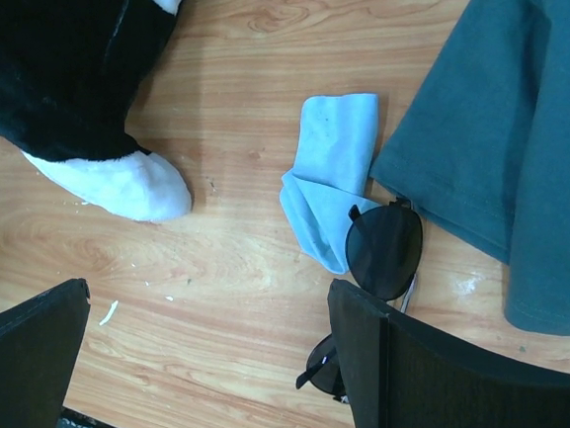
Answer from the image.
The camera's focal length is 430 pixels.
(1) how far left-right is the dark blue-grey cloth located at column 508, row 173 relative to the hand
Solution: Right: 173 mm.
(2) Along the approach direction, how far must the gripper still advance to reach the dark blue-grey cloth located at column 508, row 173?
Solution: Roughly 106 mm.
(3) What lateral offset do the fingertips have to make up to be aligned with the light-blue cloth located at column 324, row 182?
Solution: Right: 75 mm.
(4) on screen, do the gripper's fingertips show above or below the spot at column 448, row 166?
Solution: Below.
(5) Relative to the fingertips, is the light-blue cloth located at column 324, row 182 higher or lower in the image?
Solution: Higher.
